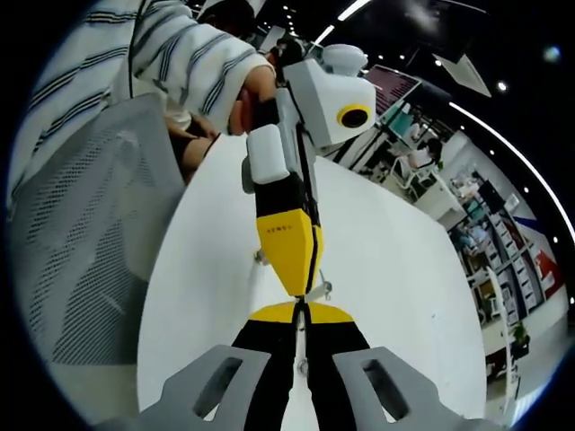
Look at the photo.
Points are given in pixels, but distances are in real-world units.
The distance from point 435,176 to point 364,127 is 374.2 centimetres.
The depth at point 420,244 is 53.9 centimetres.
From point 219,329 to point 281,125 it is 20.3 centimetres.
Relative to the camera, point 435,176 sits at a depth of 281.1 centimetres.
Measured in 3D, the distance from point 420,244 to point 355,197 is 30.0 centimetres.
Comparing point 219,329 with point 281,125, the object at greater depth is point 219,329.
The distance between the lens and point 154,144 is 18.0 centimetres.
